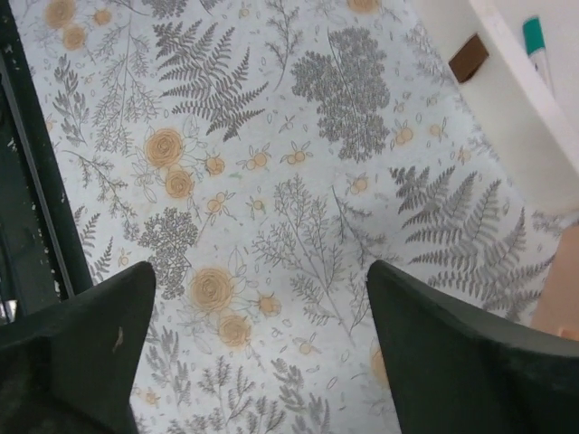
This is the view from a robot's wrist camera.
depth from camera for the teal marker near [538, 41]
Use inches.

roughly 13.1 in

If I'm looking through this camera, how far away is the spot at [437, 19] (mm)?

roughly 341 mm

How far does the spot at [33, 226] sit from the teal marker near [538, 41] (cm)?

roughly 49.2 cm

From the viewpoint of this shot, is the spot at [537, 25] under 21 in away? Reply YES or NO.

YES

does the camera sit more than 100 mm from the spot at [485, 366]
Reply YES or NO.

NO

